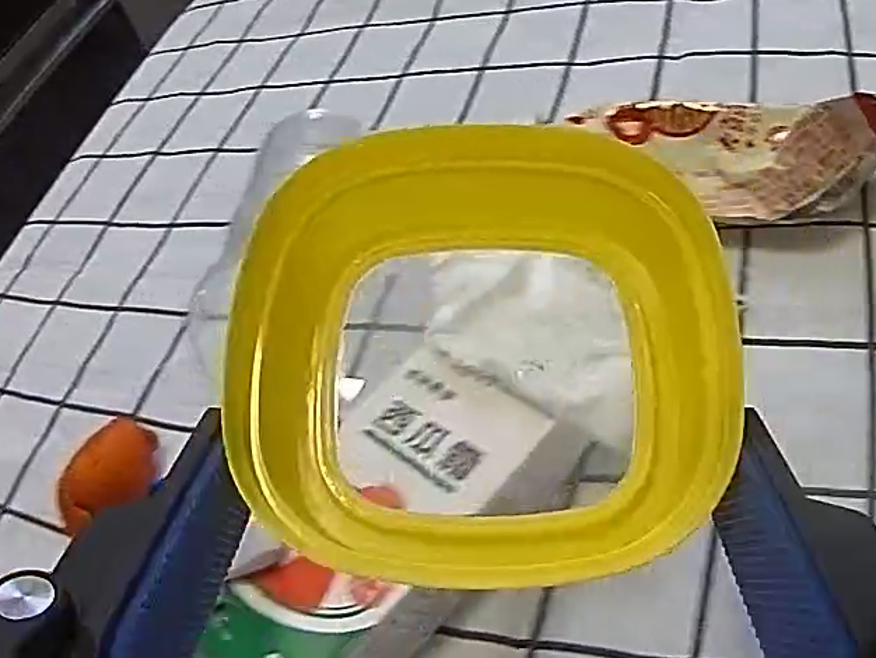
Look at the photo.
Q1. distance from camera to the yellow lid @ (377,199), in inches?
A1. ~5 in

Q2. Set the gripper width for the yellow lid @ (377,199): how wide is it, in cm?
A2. ~7 cm

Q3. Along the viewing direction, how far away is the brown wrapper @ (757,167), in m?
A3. ~0.27 m

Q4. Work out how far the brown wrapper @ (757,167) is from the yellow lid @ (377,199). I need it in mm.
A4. ~175 mm

